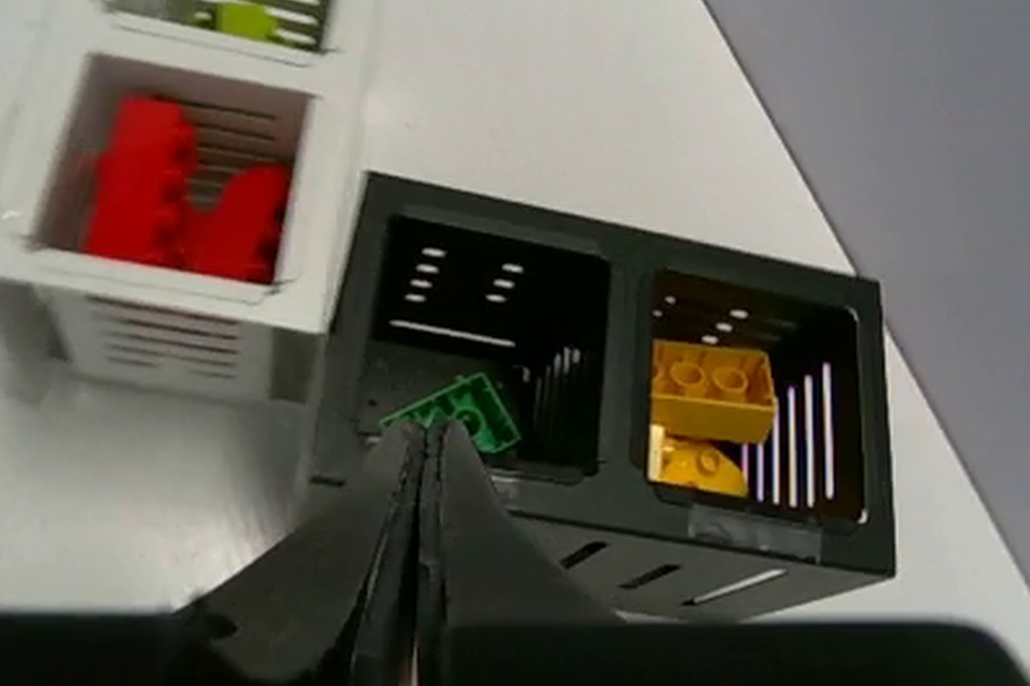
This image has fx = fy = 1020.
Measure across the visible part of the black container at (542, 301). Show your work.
Physical size ≈ 18.9 cm
Opposite edges: (326, 353), (890, 476)
Size in pixels = √((890 - 326)² + (476 - 353)²) = 577 px
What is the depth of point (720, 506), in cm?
31.5
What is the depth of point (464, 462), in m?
0.126
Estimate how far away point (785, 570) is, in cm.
32.7
